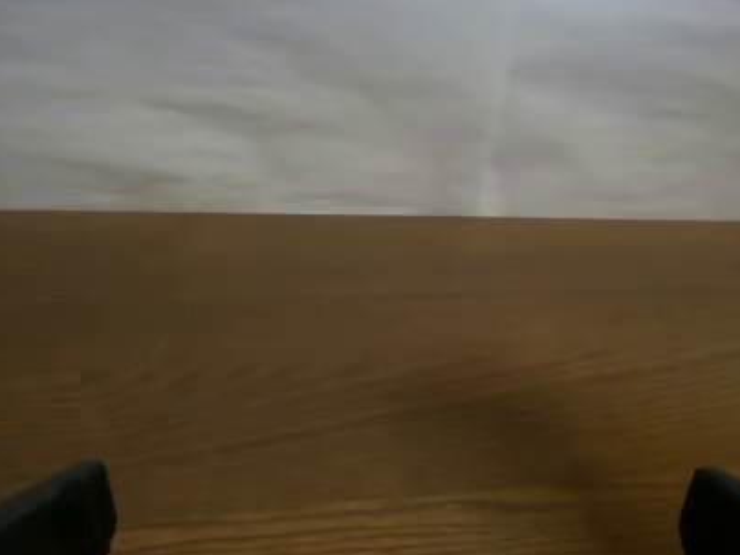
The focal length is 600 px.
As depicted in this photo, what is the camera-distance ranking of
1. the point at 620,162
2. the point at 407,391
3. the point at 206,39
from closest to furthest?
the point at 407,391 → the point at 206,39 → the point at 620,162

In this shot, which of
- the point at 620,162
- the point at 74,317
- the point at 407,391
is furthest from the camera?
the point at 620,162

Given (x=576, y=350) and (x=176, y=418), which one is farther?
(x=576, y=350)

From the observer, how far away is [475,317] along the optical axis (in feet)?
1.61

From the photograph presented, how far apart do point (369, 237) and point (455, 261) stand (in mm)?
93

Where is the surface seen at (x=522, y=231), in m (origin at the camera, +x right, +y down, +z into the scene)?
(0.171, -0.051, 0.660)

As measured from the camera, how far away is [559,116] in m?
0.64

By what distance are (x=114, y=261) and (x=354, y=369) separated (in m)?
0.25

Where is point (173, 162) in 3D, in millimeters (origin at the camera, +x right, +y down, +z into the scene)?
(-197, -115, 602)

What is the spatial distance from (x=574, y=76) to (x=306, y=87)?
281 mm

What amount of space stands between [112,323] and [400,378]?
21.6 centimetres

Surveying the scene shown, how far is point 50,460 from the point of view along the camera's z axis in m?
0.33

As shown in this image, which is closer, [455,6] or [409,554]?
[409,554]

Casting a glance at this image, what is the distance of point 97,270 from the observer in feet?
1.67

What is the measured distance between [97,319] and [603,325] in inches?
15.90

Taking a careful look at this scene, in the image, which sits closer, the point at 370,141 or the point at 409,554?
the point at 409,554

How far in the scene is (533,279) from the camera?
558 millimetres

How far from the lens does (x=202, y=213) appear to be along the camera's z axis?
62.7 cm

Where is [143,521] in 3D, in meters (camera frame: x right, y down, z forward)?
(-0.113, 0.122, 0.298)

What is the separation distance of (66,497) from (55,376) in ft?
1.12

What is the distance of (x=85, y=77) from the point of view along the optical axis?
549mm

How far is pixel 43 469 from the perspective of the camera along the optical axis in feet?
1.05

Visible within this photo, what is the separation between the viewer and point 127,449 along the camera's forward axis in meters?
0.34
